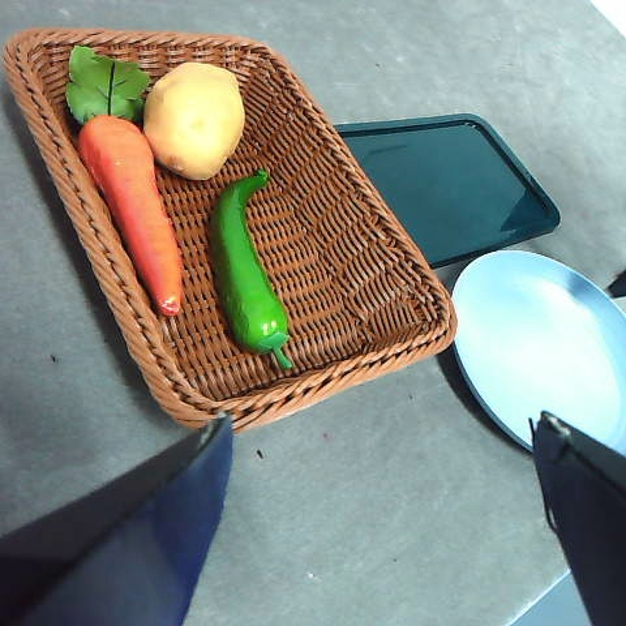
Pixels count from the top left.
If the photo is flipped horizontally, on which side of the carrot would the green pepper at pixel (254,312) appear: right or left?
Left.
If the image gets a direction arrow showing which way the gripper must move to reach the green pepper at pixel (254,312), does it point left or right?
Left.
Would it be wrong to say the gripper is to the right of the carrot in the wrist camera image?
No.
